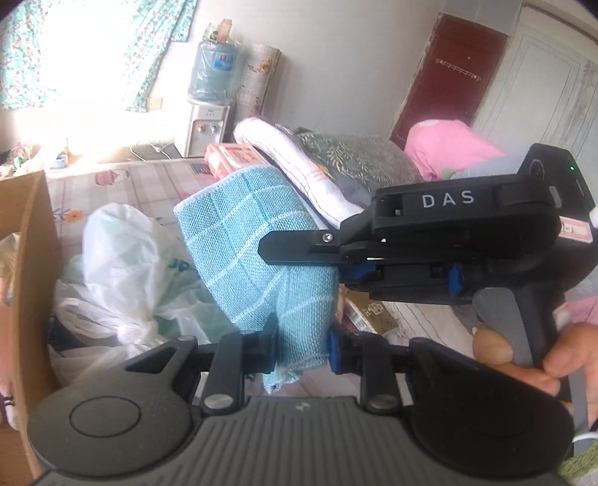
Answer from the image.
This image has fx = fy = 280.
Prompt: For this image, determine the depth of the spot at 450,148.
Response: approx. 0.75 m

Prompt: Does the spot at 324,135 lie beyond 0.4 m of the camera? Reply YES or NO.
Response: YES

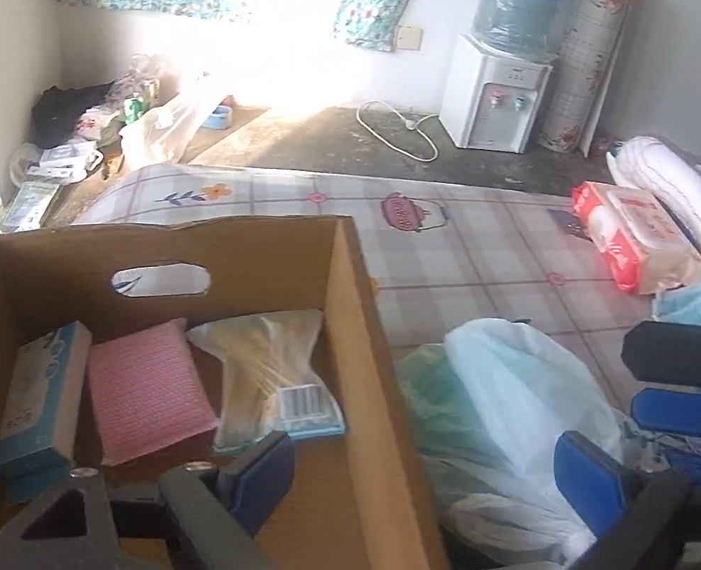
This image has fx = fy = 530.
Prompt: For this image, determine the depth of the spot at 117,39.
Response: approx. 1.60 m

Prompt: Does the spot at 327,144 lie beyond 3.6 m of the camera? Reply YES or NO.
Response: NO

